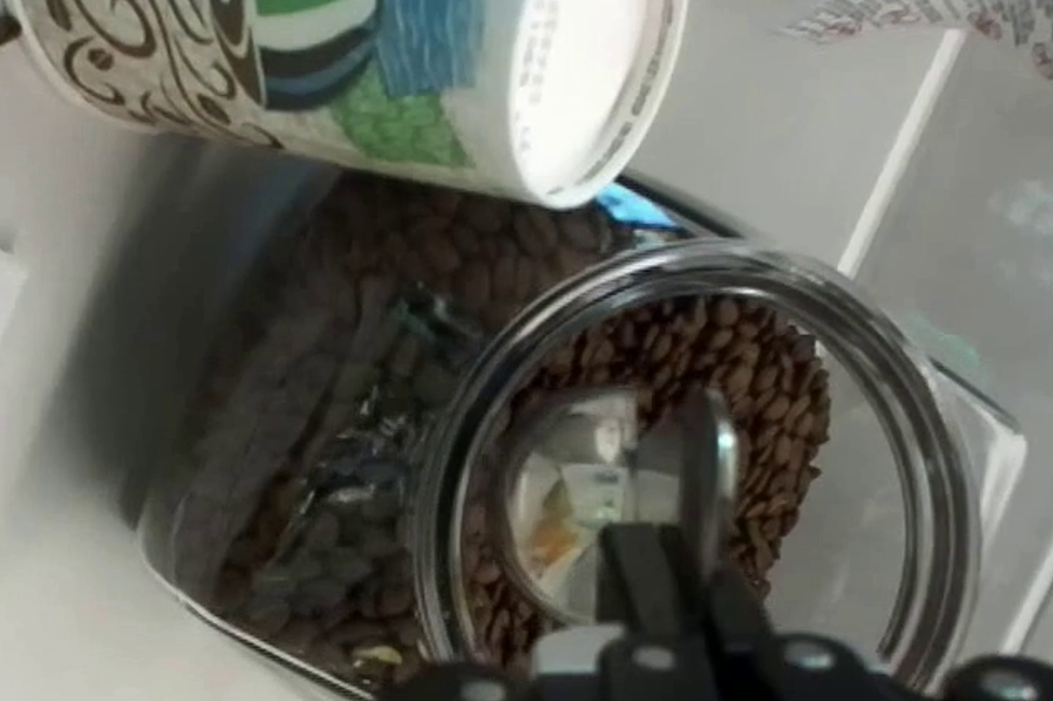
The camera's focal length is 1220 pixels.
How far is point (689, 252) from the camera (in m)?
0.247
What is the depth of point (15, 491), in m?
0.294
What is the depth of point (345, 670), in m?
0.269
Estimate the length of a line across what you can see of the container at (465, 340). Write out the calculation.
Real span ≈ 20.5 cm
Edges: (183, 429), (1018, 460)
Apparent span = √((1018 − 183)² + (460 − 429)²) = 836 px
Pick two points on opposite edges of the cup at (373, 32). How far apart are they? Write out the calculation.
Real span ≈ 13.0 cm
Edges: (25, 32), (680, 32)
Apparent span = 680 − 25 = 655 px
